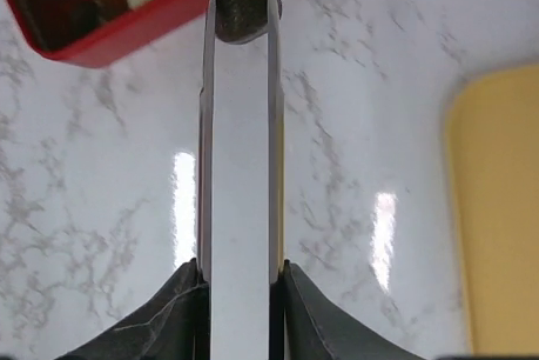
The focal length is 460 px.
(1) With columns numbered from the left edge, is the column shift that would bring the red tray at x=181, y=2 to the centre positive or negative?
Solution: Positive.
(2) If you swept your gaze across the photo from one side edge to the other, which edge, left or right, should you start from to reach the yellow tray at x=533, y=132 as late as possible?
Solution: Left.
